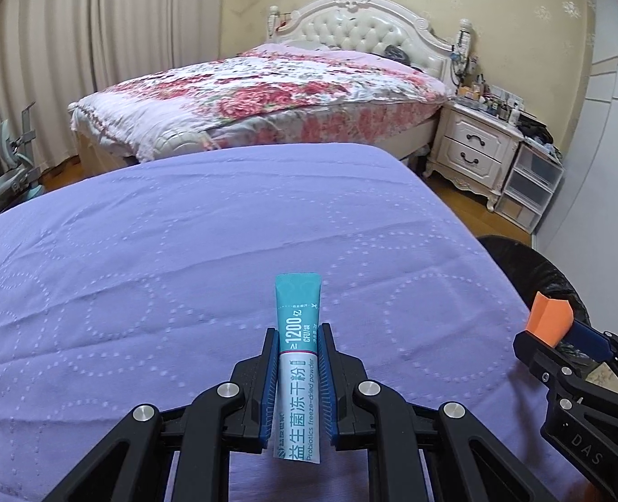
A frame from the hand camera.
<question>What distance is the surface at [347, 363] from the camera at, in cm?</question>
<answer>roughly 8.9 cm</answer>
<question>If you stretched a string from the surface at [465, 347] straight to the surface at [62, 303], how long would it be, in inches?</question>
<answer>roughly 11.7 in</answer>
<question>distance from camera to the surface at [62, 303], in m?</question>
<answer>roughly 0.151 m</answer>
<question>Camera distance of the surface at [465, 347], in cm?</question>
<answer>roughly 15.4 cm</answer>
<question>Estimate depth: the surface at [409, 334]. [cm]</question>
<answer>roughly 16.1 cm</answer>
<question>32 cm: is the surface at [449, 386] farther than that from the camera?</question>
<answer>no</answer>
